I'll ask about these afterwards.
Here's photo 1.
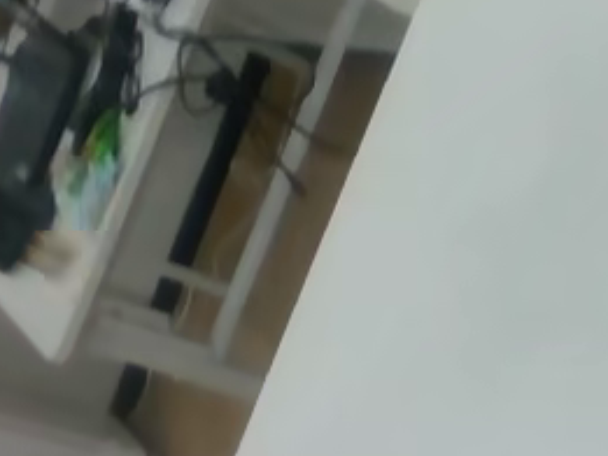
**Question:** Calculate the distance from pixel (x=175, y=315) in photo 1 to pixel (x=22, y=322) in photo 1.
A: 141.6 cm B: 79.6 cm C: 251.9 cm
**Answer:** A

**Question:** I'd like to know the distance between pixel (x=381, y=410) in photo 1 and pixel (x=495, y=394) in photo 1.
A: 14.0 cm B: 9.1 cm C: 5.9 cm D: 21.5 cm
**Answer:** B

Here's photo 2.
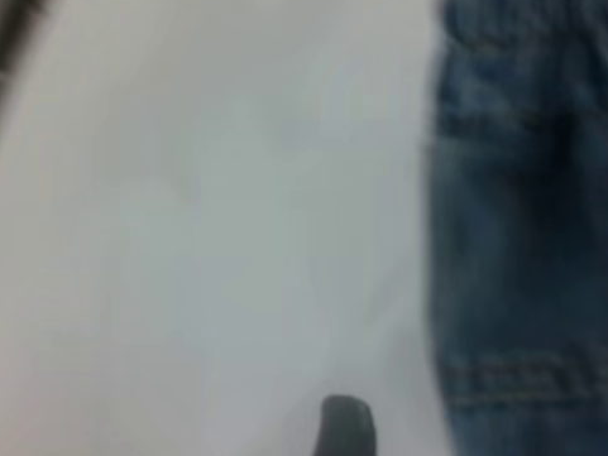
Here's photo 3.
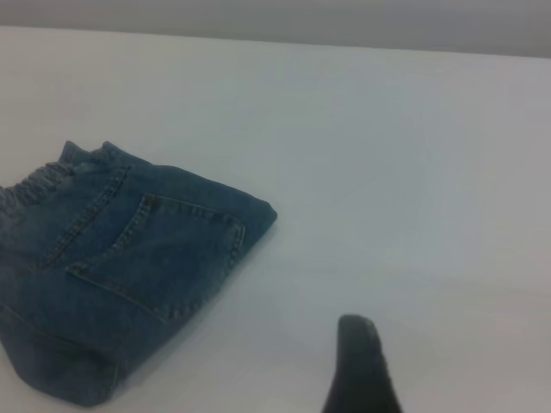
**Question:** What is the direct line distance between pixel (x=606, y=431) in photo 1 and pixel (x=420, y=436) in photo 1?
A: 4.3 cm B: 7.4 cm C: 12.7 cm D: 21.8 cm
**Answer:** C

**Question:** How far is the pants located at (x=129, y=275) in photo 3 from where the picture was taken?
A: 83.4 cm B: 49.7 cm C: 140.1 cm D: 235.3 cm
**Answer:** B

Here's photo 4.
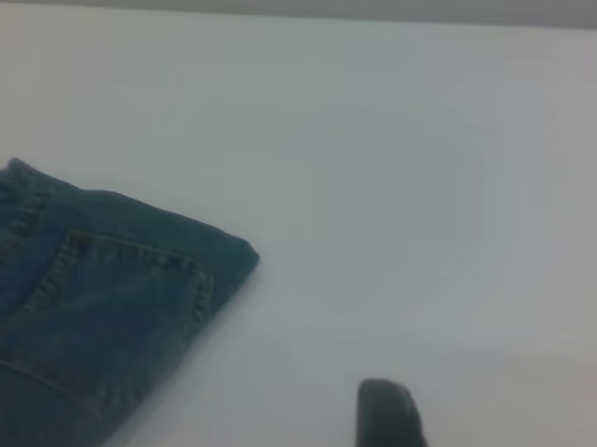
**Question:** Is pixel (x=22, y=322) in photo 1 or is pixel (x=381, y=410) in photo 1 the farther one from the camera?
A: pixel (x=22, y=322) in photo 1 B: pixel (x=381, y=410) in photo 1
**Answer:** A

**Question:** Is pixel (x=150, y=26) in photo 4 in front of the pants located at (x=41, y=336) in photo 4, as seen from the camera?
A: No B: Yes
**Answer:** A

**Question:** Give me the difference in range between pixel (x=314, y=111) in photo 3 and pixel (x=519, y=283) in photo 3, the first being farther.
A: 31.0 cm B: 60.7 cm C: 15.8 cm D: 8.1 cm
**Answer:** C

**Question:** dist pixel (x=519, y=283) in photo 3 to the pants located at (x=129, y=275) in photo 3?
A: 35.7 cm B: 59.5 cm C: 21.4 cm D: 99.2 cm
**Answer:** A

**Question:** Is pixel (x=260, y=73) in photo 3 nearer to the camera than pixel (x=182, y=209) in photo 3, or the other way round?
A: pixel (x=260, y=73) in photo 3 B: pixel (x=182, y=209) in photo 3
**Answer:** B

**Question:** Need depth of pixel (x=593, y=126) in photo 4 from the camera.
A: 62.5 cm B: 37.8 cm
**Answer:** A

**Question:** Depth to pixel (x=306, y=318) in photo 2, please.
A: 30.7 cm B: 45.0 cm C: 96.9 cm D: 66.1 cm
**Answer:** A

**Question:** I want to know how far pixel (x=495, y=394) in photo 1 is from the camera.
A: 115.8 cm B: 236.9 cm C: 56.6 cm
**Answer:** C

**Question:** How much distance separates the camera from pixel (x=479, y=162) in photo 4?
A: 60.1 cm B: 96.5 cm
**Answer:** A

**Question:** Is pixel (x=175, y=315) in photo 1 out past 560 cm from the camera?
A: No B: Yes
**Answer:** A

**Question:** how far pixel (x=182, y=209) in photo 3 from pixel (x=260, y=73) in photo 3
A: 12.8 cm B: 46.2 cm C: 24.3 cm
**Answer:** C

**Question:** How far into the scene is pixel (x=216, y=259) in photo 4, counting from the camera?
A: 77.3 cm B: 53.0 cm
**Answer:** B

